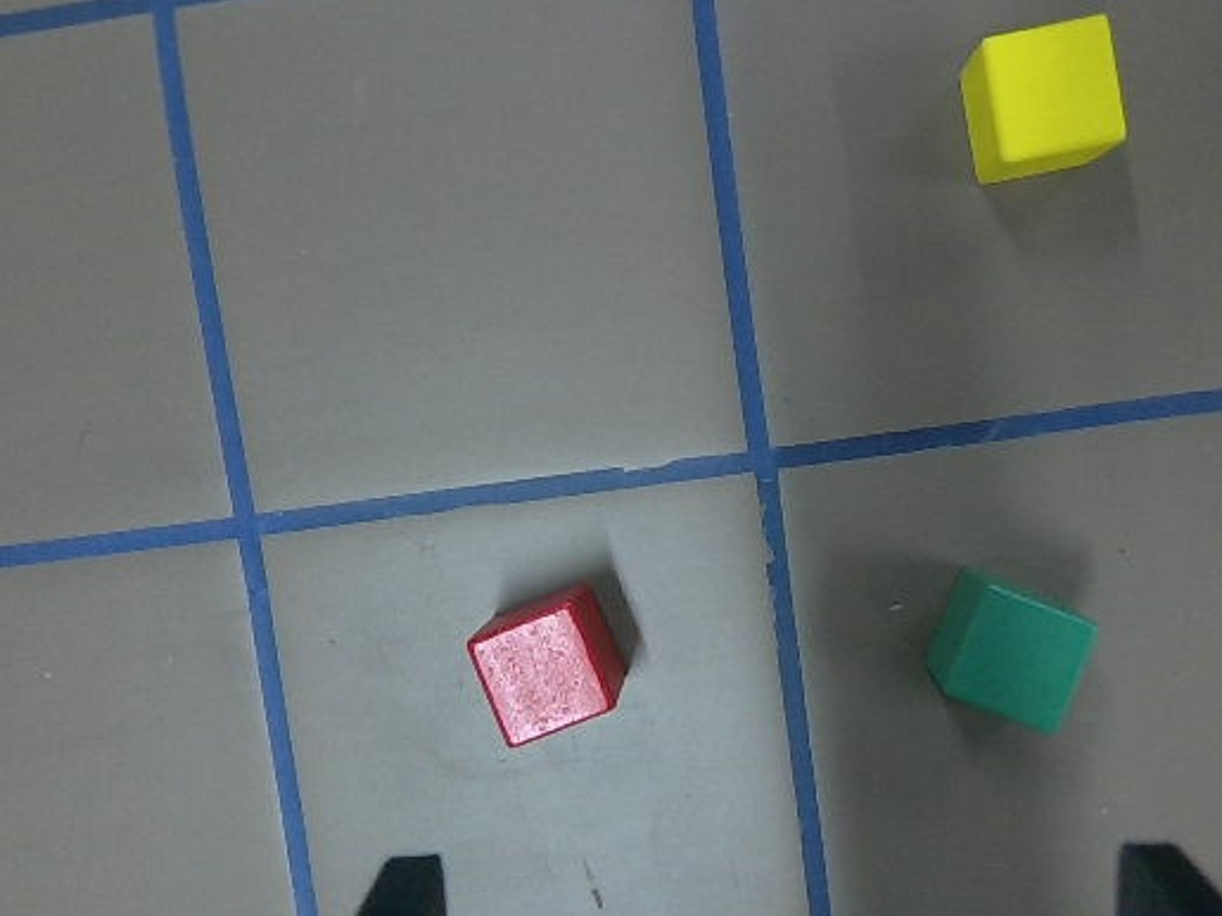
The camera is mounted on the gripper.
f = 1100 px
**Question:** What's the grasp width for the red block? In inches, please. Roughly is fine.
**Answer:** 2 inches.

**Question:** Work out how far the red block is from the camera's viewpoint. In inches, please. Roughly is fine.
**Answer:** 18 inches.

